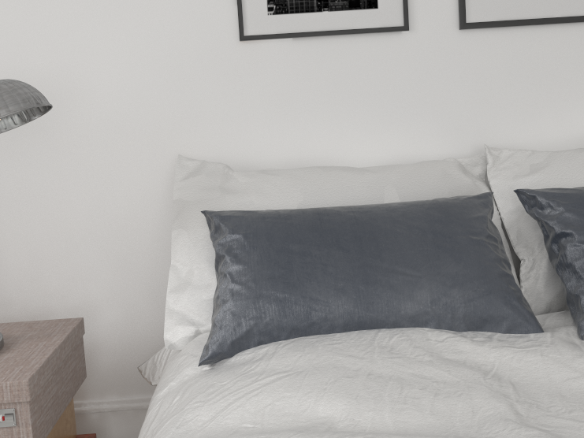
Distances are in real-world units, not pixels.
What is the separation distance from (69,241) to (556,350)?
151 centimetres

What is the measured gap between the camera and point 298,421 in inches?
54.3

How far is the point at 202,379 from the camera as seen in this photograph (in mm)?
1593

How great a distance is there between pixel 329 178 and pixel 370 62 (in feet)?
1.52

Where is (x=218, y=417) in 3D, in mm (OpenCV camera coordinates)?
(-148, 399, 1425)

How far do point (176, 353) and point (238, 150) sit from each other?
2.40 feet

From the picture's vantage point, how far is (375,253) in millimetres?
1726

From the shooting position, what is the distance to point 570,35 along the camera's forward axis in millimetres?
2269

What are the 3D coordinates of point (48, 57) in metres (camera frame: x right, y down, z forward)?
(-0.78, -0.52, 2.20)

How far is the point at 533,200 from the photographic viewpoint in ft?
6.40

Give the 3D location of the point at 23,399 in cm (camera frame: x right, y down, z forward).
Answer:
(-62, 41, 161)

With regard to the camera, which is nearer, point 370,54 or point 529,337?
point 529,337

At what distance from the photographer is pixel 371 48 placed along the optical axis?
224cm

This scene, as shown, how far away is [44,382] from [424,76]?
1455 mm

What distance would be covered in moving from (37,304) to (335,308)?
1.15 meters

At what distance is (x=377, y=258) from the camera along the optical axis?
1.71m

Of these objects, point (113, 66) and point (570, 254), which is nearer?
point (570, 254)

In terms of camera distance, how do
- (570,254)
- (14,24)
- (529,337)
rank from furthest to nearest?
(14,24), (570,254), (529,337)

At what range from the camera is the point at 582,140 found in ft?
7.61

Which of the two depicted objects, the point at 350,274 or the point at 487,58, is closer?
the point at 350,274

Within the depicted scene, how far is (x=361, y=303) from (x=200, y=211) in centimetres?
60

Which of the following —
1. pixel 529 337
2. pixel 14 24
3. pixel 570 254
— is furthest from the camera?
pixel 14 24

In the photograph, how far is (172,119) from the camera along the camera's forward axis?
2.24 metres
